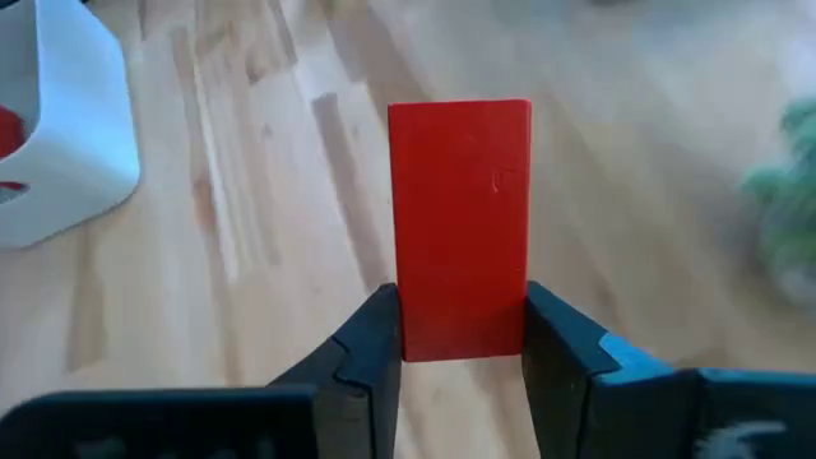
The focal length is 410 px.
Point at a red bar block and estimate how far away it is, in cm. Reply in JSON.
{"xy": [460, 140], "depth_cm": 8.6}
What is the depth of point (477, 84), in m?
0.29
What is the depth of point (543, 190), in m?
0.25
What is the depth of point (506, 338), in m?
0.10
